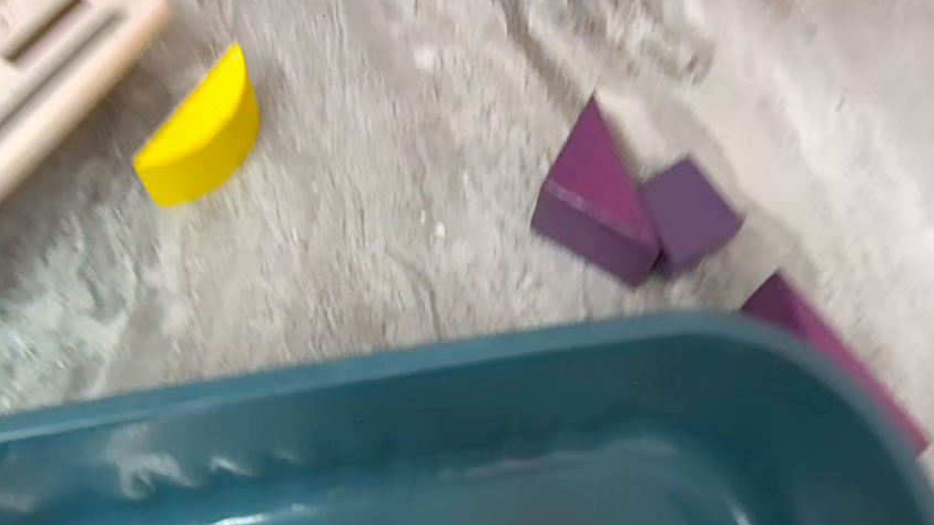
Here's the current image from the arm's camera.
* **object length the yellow half-round block:** 4.6 cm.
* **depth of the yellow half-round block:** 23.5 cm.
